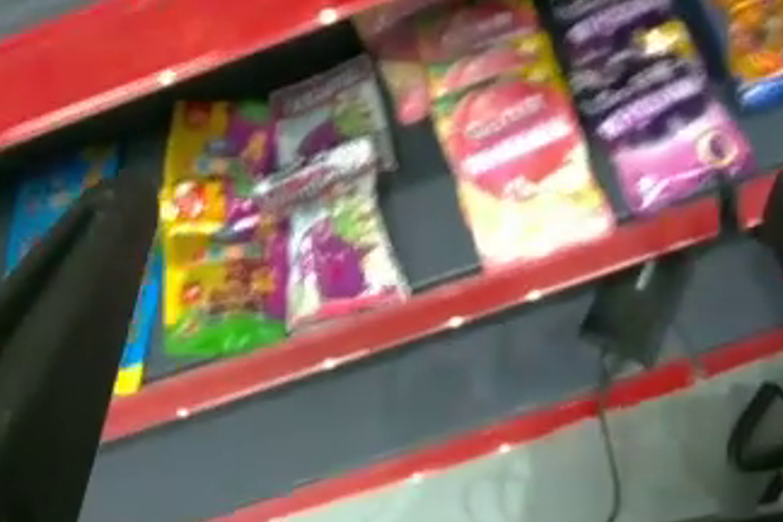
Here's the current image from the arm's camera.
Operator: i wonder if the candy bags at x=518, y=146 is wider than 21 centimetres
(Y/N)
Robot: N.
